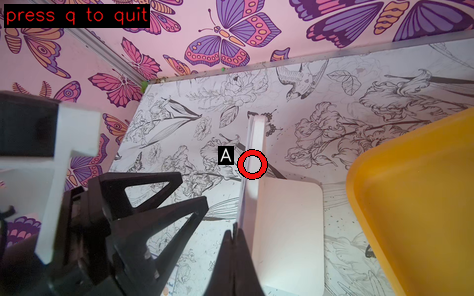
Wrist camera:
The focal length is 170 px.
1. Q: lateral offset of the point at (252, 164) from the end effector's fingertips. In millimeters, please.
right by 12 millimetres
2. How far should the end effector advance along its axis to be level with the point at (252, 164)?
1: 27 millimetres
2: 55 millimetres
1
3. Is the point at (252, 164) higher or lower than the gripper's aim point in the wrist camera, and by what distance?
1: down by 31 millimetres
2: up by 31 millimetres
2
